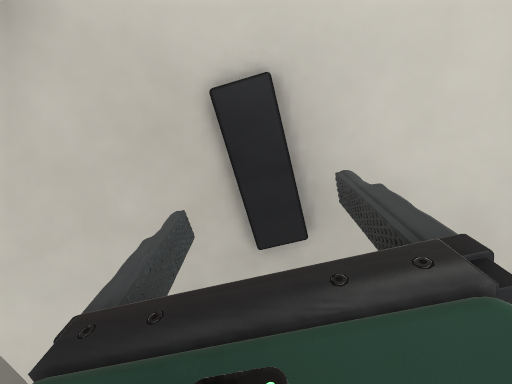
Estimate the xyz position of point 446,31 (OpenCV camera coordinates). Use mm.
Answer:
(174, -146, 232)

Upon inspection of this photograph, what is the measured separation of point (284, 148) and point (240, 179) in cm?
5.5

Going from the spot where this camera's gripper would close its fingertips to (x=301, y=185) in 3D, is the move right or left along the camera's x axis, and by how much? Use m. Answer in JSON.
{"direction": "right", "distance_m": 0.047}

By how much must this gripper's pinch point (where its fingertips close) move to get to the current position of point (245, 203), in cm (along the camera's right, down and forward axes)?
(-1.5, 0.2, 8.7)

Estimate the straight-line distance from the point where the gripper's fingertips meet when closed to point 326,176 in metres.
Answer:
0.122

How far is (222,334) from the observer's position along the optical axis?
5.8 centimetres

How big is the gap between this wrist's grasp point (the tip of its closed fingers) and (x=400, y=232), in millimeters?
103

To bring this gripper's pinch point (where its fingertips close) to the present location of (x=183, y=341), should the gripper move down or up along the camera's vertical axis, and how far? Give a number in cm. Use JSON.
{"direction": "down", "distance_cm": 2.4}

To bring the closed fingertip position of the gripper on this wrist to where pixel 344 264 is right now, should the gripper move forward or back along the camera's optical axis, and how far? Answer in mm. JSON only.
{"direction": "back", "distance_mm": 116}

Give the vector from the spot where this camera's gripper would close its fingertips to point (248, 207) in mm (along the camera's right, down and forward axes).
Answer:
(-12, 6, 88)

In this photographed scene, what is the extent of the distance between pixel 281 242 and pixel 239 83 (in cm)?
17.1

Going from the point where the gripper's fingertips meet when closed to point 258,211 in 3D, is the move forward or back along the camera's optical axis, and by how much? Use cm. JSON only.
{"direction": "forward", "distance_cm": 8.9}

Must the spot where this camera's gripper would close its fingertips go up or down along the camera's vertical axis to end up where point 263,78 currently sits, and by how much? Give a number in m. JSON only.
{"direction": "up", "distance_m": 0.113}

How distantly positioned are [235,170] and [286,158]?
53 mm

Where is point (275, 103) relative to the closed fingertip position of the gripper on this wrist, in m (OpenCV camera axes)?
(0.014, -0.093, 0.053)

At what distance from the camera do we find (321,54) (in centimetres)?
24.0

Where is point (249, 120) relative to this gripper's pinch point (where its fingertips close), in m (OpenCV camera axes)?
(-0.010, -0.079, 0.058)

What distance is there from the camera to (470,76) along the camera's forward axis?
0.800ft

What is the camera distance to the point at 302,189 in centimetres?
28.5

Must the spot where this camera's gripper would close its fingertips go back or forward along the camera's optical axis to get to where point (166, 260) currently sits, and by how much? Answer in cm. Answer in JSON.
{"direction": "back", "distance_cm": 4.2}
